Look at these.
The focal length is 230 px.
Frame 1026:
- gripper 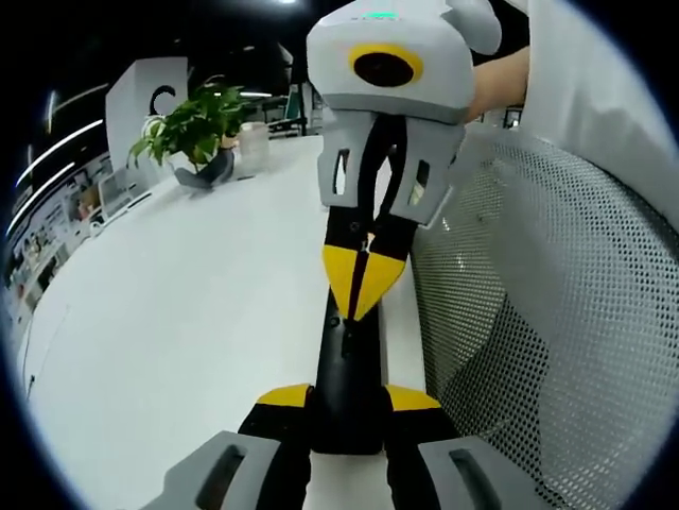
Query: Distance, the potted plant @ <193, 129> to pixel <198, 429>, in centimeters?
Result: 62.7 centimeters.
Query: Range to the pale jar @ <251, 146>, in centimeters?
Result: 46.1 centimeters.
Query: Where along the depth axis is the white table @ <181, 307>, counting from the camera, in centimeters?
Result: 17.7 centimeters.
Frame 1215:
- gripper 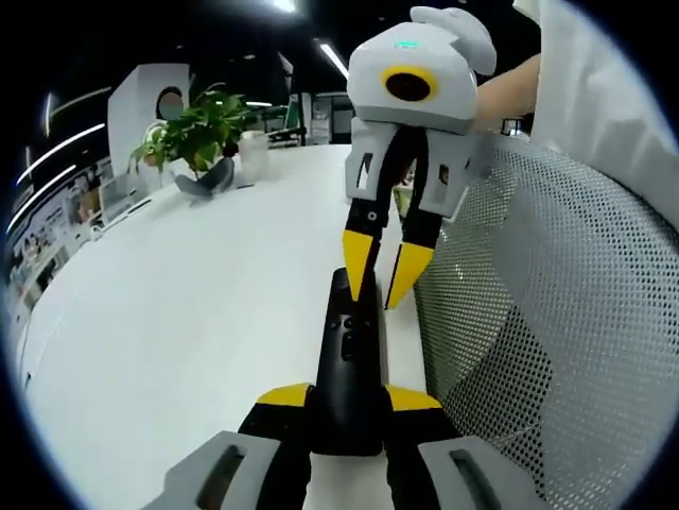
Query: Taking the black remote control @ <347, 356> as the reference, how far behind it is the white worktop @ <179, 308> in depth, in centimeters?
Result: 5.9 centimeters.
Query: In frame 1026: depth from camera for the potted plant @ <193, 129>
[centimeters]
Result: 37.5 centimeters.
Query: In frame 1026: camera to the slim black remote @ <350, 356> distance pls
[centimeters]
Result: 12.1 centimeters.
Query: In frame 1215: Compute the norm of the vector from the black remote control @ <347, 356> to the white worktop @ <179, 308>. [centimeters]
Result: 18.3 centimeters.
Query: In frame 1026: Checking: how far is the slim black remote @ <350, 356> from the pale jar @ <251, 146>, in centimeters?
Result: 56.2 centimeters.
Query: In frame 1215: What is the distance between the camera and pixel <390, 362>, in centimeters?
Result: 14.4 centimeters.
